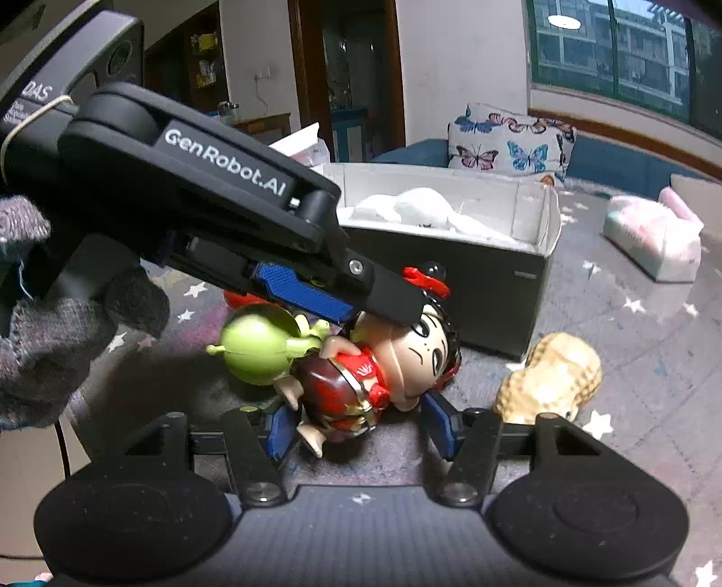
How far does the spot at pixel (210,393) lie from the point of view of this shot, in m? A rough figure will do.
0.19 m.
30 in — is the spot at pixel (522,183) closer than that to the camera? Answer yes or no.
Yes.
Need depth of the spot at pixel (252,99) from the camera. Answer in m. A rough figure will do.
2.22 m.
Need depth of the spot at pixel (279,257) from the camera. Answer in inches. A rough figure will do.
4 in.
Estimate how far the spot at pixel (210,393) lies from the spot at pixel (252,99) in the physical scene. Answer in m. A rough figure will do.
2.81 m.
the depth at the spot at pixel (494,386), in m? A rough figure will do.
0.18 m.
